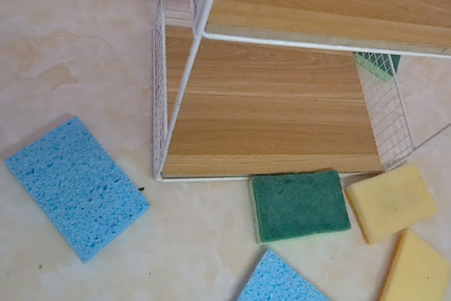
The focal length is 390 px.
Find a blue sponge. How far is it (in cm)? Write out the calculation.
Pixel: (65, 169)
Endpoints: (41, 138), (117, 234)
Apparent size = sqrt((117 - 41)^2 + (234 - 138)^2) = 122 px
True size ≈ 11.9 cm
Depth = focal length * true size / apparent size = 390 * 11.9 / 122 = 38.0 cm
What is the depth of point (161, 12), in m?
0.462
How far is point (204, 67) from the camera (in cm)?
49.1
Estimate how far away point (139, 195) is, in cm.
39.5
